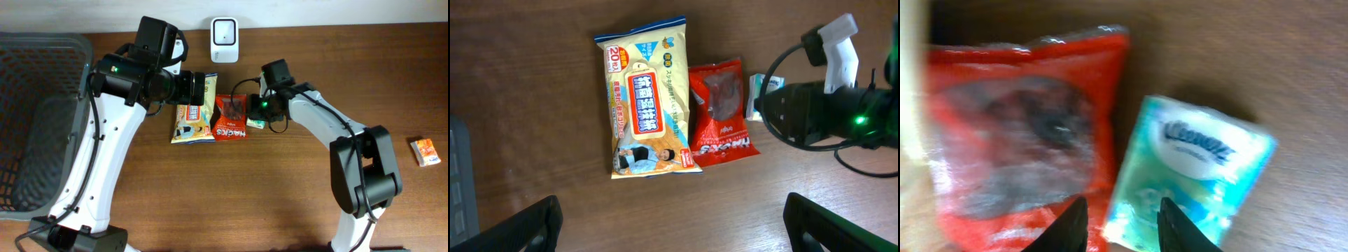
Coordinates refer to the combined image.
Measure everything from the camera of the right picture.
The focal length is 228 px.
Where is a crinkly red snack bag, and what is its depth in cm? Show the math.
Location: (1020, 140)
Edge pixels: (925, 138), (1111, 138)
Size in the image = 1111 − 925 = 186 px
Actual size ≈ 9.7 cm
Depth = focal length × actual size ÷ size in the image = 228 × 9.7 ÷ 186 = 11.9 cm
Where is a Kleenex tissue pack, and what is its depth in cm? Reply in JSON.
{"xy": [1190, 174], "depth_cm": 9.0}
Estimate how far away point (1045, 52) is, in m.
0.107
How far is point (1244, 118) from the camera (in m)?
0.110
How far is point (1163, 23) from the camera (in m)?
0.118
